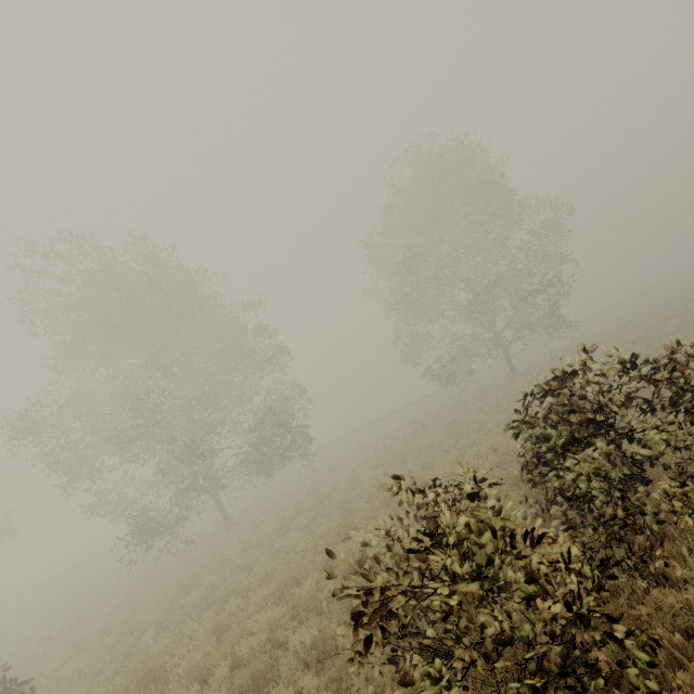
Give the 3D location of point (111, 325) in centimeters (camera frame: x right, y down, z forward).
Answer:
(-1220, -109, 1795)

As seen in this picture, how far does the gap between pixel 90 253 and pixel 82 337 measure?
4.83m

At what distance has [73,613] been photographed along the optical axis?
16609mm

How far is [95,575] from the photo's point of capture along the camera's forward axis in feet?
77.6

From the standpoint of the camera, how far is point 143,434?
15.7 metres

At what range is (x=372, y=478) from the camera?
14.8 metres

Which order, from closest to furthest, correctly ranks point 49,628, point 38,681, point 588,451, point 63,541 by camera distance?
1. point 588,451
2. point 38,681
3. point 49,628
4. point 63,541

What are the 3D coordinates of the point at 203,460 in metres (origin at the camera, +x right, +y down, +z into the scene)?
(-6.63, 5.23, 16.02)

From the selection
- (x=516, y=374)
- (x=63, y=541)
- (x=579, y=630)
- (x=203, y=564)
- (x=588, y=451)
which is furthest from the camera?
(x=63, y=541)

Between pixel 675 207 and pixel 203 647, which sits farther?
pixel 675 207

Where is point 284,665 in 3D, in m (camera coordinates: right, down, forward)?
(-1.10, 5.63, 6.14)

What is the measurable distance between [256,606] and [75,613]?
1502cm

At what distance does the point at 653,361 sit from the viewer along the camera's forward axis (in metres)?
4.55

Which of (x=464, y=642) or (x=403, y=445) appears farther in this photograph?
(x=403, y=445)

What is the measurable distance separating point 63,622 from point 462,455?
744 inches

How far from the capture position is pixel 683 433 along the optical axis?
14.2 feet

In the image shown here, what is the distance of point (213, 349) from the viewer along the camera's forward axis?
71.1 ft

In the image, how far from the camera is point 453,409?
23500mm

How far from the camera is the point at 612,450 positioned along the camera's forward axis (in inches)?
167

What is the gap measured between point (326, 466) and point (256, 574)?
1502 cm

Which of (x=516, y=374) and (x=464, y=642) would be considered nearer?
(x=464, y=642)

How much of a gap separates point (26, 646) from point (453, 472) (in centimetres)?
1919
